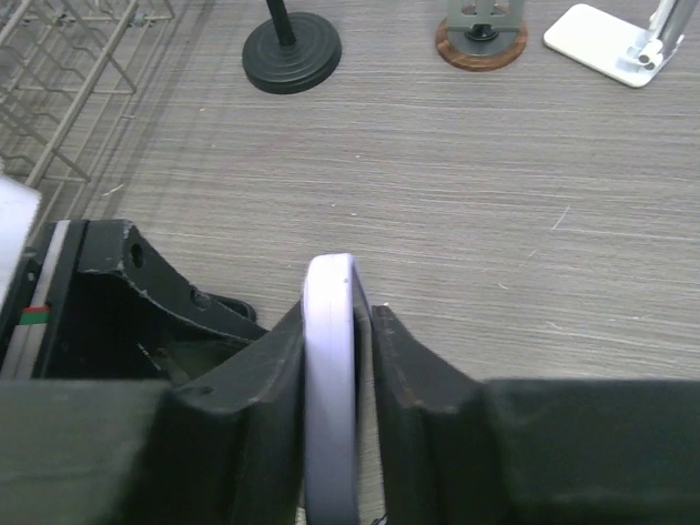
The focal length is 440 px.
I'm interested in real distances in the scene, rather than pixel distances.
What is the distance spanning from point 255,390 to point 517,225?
0.336 m

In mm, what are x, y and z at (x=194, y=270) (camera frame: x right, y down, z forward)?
(-141, 7, 393)

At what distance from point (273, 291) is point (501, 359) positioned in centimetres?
19.2

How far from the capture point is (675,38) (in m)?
0.377

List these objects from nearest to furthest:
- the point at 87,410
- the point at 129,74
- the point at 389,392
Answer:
1. the point at 87,410
2. the point at 389,392
3. the point at 129,74

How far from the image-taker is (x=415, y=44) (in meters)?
0.468

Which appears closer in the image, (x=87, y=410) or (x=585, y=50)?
(x=87, y=410)

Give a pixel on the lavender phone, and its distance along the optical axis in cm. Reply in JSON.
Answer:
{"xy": [330, 375], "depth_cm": 10.6}

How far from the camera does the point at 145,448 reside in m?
0.037

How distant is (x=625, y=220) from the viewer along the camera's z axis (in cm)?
35.6

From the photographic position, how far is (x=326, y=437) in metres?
0.102

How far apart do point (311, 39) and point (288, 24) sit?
0.029 metres

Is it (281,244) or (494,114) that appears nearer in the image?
(281,244)

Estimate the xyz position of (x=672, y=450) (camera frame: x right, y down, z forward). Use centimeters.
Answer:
(2.3, 1.3, 3.0)

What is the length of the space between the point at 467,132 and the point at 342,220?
148 millimetres

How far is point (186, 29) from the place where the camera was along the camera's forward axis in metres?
0.532

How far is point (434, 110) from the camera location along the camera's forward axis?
429 mm

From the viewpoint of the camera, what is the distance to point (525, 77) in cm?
43.0
